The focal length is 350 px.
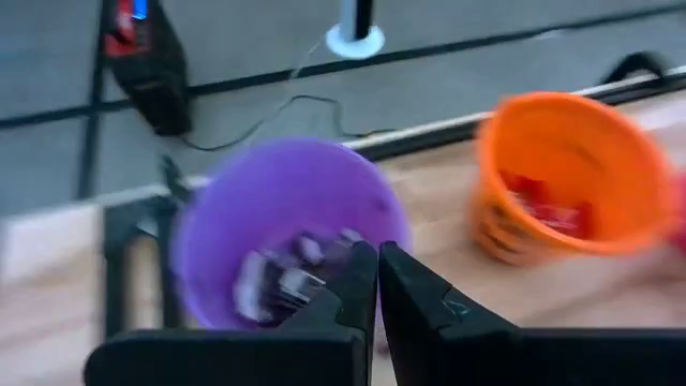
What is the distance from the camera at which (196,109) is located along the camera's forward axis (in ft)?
5.220

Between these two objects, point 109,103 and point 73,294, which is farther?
point 109,103

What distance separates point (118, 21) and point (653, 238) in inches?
62.87

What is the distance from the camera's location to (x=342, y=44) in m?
1.786

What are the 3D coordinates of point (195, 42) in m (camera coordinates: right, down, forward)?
(-0.793, -0.811, 1.816)

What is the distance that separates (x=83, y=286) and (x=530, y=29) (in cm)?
226.4

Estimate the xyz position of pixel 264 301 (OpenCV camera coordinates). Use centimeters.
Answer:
(-8.0, 10.3, 34.0)

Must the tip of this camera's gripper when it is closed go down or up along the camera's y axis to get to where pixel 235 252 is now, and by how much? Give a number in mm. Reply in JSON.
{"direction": "down", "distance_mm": 35}

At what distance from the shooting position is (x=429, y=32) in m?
1.879

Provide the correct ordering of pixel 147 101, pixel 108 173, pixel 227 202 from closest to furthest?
pixel 227 202, pixel 147 101, pixel 108 173

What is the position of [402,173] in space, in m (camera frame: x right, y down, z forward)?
(0.073, -0.030, 0.449)

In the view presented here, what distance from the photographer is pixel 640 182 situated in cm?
31.9

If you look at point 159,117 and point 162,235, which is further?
point 159,117

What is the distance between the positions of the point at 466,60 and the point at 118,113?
1702 millimetres

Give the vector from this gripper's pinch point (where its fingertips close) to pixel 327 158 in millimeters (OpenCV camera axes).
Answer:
(-27, -54, 210)

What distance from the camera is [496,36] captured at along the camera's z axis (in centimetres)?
187.2

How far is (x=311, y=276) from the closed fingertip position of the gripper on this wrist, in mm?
254

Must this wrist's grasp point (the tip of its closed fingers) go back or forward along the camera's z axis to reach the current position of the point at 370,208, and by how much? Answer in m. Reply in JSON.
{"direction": "forward", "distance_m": 0.219}

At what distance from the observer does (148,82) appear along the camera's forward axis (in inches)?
48.10

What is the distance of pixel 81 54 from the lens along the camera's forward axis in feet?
5.775

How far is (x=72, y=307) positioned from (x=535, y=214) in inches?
19.65

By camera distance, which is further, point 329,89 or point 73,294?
point 329,89

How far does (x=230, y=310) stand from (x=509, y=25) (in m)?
2.180

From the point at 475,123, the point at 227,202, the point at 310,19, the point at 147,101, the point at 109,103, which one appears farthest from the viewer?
the point at 310,19

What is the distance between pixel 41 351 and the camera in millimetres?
340

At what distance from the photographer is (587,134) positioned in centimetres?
35.3

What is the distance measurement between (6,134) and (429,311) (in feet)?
6.900
